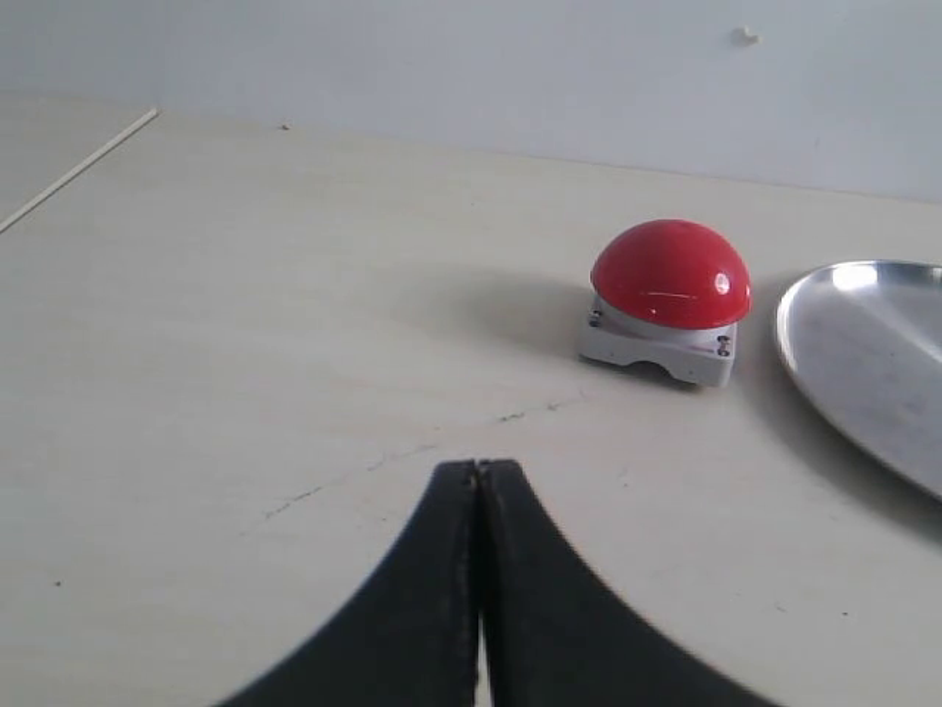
- If I draw an arrow from the gripper to the red button seen at column 671, row 273, does it point right or left? Answer in JSON.
- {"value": "right"}
- I want to add a text label beside the red button seen at column 671, row 273 on its side away from the gripper. Should it go to the right or left of the red button seen at column 671, row 273? Answer in JSON.
- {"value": "right"}
- Which vertical edge of the picture, right or left, is furthest from the silver plate seen at column 858, row 324? Answer in JSON.
- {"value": "left"}
